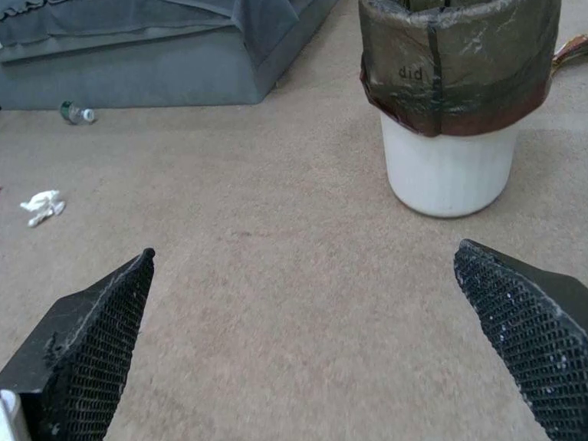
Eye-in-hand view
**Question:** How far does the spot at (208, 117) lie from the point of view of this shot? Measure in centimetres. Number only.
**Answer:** 112

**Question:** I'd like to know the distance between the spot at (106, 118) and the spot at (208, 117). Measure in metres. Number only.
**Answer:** 0.47

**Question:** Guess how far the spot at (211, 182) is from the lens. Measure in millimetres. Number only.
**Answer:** 886

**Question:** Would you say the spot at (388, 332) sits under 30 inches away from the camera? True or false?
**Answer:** true

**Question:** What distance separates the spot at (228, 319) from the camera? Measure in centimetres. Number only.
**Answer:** 61

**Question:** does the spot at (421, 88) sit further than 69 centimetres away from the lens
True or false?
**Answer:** false

